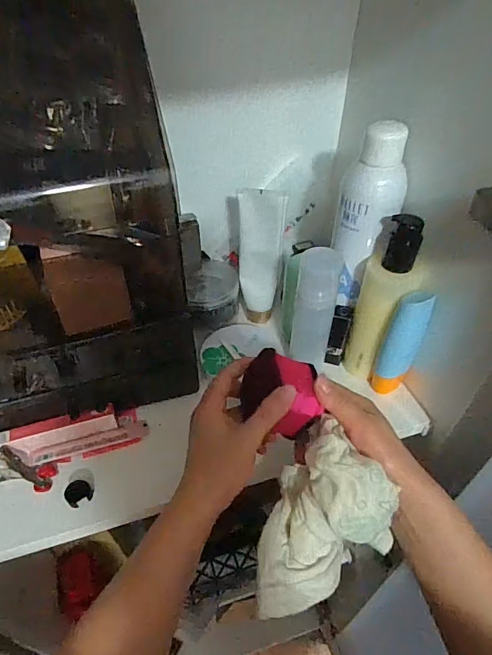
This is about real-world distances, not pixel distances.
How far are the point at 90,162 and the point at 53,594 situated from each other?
1.727 feet

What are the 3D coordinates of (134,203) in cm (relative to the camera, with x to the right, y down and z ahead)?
(-9.6, -10.2, 37.9)

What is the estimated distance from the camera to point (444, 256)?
1.273 feet

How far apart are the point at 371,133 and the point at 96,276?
0.855 ft

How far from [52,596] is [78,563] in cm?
5.1

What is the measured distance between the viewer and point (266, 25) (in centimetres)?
45.2

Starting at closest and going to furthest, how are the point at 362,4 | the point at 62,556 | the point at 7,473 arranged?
the point at 7,473, the point at 362,4, the point at 62,556

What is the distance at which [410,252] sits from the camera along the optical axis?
39.5cm

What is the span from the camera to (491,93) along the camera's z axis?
34.1 cm

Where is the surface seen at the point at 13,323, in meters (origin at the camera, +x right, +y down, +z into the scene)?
(-0.205, -0.001, 0.373)

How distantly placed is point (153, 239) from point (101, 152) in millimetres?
94

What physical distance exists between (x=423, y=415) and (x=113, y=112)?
0.409m

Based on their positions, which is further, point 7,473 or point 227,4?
point 227,4

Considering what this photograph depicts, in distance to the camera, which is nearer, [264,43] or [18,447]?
[18,447]

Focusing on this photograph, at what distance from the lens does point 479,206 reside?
32.2cm

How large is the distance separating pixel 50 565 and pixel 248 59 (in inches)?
24.90

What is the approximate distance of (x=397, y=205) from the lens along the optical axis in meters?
0.411

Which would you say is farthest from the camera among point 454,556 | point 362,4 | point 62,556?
point 62,556

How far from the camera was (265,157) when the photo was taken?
20.17 inches

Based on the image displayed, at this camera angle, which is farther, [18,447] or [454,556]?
[18,447]

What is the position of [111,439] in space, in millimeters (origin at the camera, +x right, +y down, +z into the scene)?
(-137, 116, 419)

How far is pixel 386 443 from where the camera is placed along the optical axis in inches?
13.36

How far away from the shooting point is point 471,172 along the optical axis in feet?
1.174
